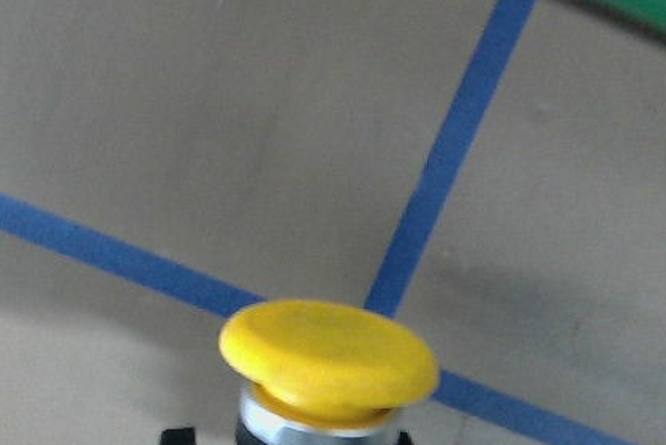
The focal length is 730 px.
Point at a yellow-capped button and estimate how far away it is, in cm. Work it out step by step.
Position in the image: (328, 366)
Endpoints: (230, 364), (435, 364)
Span in pixels = 435 - 230 = 205 px
True span ≈ 4.0 cm
Depth = focal length · true span / span in pixels = 730 · 4.0 / 205 = 14.2 cm
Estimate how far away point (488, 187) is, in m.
0.211
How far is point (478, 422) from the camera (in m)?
0.223
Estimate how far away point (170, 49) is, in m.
0.204
